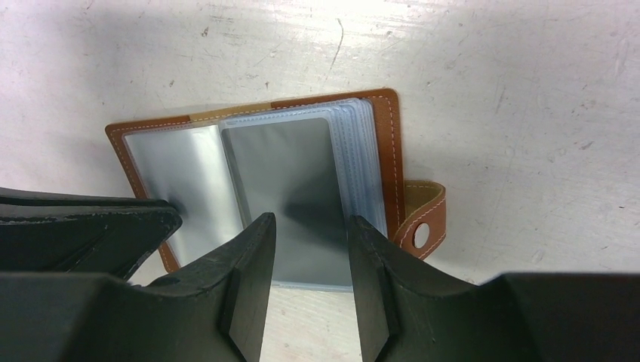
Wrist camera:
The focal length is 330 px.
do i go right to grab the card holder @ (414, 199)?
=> Yes
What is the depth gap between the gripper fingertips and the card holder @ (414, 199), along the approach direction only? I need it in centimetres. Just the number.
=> 0.7
